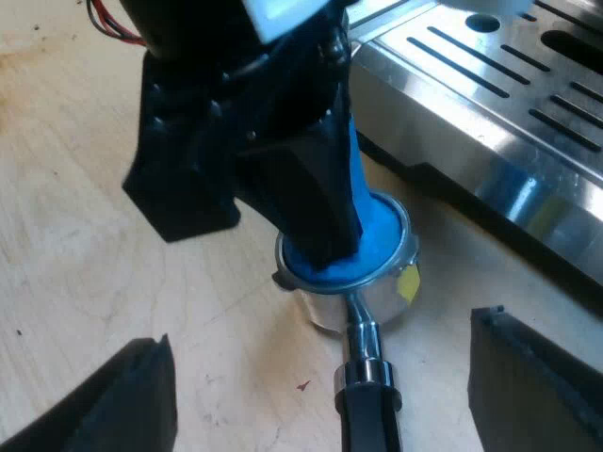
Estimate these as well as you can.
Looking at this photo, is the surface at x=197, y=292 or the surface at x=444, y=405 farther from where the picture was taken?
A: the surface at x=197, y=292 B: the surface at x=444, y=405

A

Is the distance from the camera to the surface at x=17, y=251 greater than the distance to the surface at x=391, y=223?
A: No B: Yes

B

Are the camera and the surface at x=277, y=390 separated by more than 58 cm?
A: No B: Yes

A

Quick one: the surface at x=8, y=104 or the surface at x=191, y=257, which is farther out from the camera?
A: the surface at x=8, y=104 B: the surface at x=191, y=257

A

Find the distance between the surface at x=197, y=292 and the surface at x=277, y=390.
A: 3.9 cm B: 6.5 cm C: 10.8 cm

B

